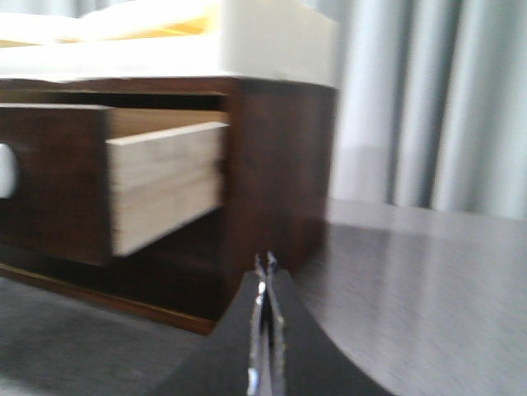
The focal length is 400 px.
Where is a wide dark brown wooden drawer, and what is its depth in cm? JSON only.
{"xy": [110, 179], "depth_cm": 19.4}
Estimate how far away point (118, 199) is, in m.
0.201
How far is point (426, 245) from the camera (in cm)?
53.8
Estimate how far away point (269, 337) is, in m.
0.098
